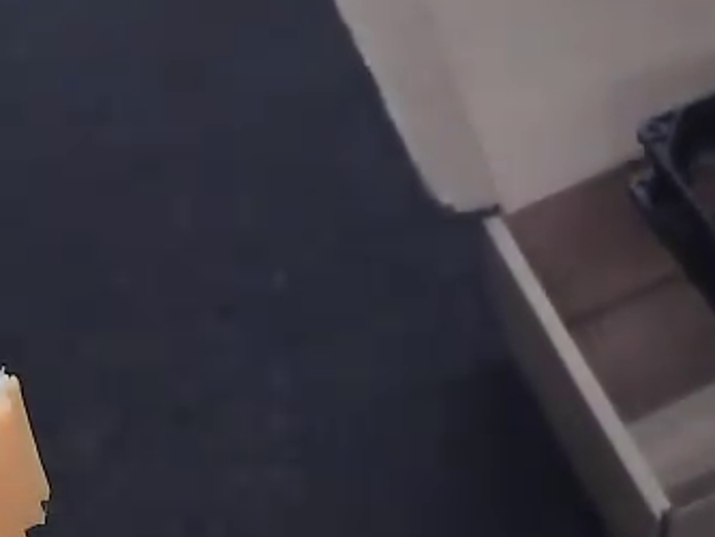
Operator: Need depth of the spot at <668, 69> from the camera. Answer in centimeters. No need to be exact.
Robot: 40
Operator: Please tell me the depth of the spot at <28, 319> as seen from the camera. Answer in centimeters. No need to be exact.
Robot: 53
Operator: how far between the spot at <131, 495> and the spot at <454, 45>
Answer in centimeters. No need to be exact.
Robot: 22
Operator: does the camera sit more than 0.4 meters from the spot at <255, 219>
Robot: Yes
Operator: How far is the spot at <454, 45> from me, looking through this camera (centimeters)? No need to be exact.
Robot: 40
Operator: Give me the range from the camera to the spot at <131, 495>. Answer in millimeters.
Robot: 466
